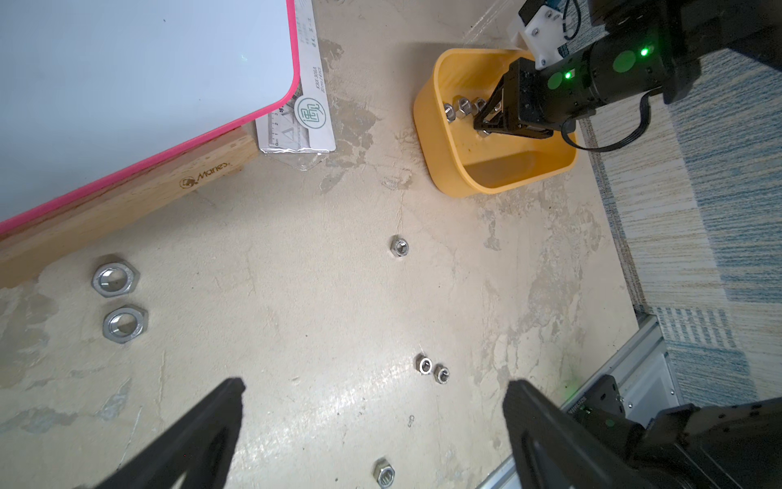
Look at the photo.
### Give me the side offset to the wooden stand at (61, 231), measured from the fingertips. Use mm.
I'd say 184 millimeters left.

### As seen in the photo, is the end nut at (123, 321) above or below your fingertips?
The end nut at (123, 321) appears above the fingertips in the photo.

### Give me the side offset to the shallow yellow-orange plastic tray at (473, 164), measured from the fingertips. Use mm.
I'd say 130 millimeters right.

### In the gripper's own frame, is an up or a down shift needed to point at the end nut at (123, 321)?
Go down.

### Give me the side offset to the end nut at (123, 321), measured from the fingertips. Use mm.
I'd say 195 millimeters left.

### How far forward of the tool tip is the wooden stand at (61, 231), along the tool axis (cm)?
Around 7.9 centimeters to go.

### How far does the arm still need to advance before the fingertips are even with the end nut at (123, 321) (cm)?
9.6 centimeters more.

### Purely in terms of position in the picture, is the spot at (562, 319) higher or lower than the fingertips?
In the picture, the spot at (562, 319) appears higher than the fingertips.

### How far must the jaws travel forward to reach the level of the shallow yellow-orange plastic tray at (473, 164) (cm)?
That'd be 32.3 centimeters.

